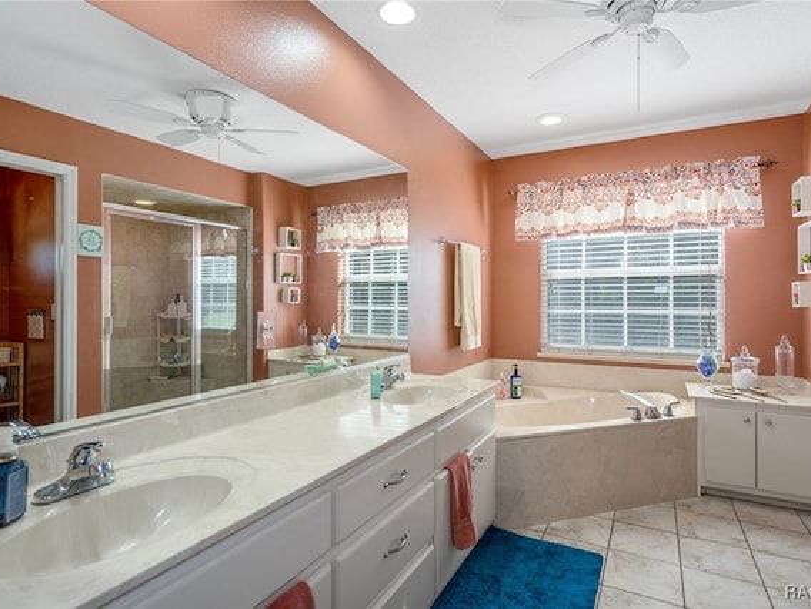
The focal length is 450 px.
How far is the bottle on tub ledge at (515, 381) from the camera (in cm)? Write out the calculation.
Endpoints: (516, 363), (515, 399)
True span ≈ 28.6 cm
Apparent span = √((516 − 515)² + (399 − 363)²) = 36 px
Depth = focal length × true span ÷ apparent span = 450 × 28.6 ÷ 36 = 357.5 cm
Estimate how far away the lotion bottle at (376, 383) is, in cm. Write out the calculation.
Endpoints: (376, 367), (375, 399)
True span ≈ 15.4 cm
Apparent span = √((376 − 375)² + (399 − 367)²) = 32 px
Depth = focal length × true span ÷ apparent span = 450 × 15.4 ÷ 32 = 216.6 cm
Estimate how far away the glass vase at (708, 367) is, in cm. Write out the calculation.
Endpoints: (707, 347), (707, 382)
True span ≈ 23.9 cm
Apparent span = 382 − 347 = 35 px
Depth = focal length × true span ÷ apparent span = 450 × 23.9 ÷ 35 = 307.3 cm
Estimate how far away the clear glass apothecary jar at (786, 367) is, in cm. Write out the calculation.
Endpoints: (785, 334), (784, 391)
True span ≈ 37.9 cm
Apparent span = √((785 − 784)² + (391 − 334)²) = 57 px
Depth = focal length × true span ÷ apparent span = 450 × 37.9 ÷ 57 = 299.2 cm
